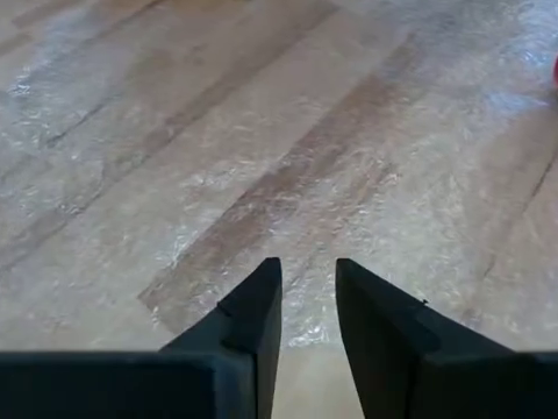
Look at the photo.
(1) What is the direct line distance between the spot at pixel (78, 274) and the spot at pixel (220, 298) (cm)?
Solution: 8.5 centimeters
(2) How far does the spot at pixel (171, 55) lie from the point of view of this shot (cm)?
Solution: 31.1 centimeters
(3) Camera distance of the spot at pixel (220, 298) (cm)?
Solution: 20.1 centimeters
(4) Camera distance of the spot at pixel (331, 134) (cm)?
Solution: 25.6 centimeters
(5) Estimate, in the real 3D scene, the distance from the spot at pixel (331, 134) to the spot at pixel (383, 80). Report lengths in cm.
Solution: 6.5 centimeters
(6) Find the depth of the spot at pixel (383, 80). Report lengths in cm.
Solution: 28.0 centimeters
